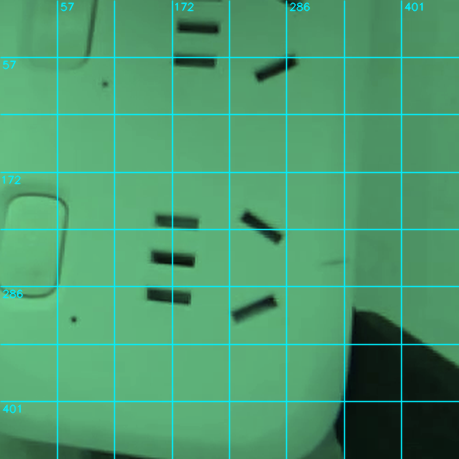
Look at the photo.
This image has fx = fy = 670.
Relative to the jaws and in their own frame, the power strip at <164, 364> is 0.003 m right, 0.012 m up and 0.010 m back.
